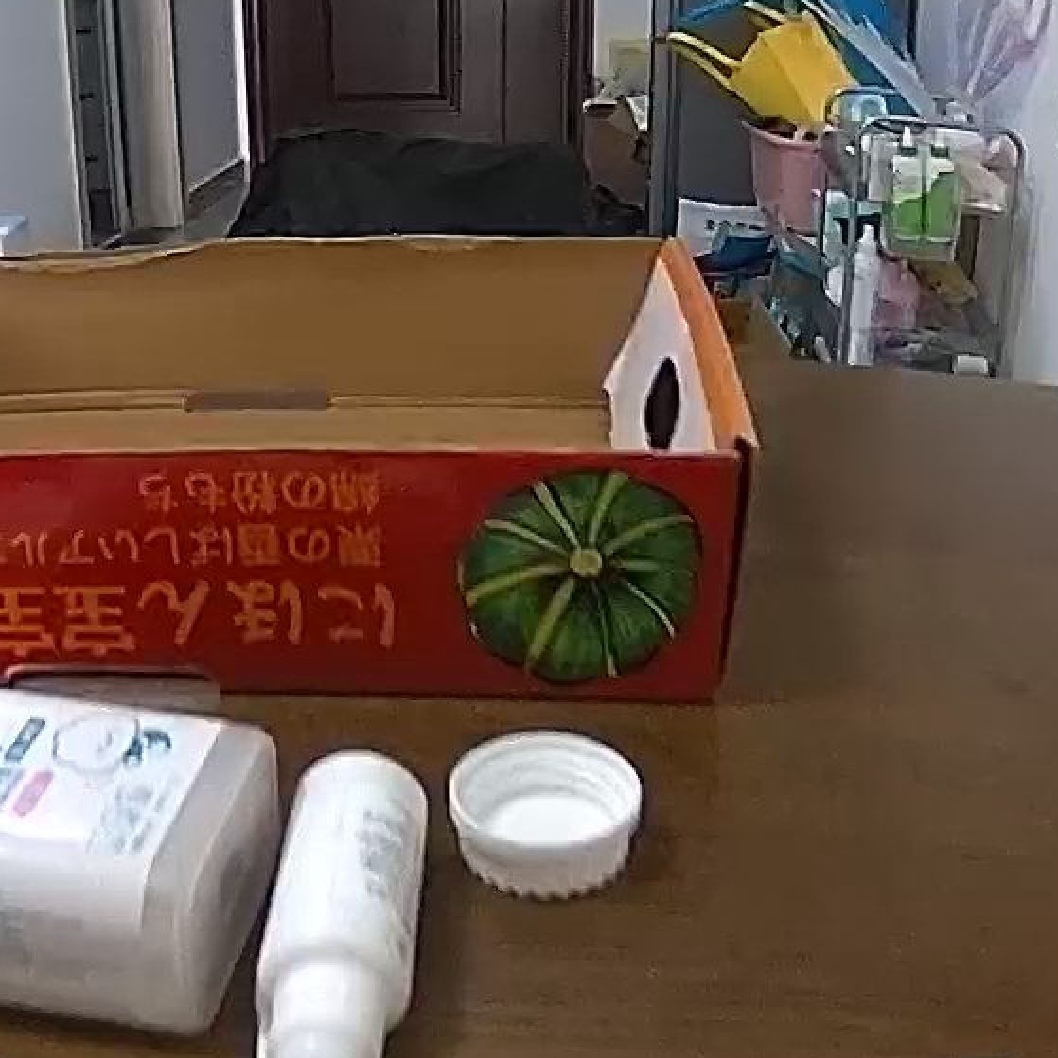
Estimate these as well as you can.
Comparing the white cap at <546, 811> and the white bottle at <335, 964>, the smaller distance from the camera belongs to the white bottle.
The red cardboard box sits 32.9 cm from the camera.
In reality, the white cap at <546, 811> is 4.0 cm wide.
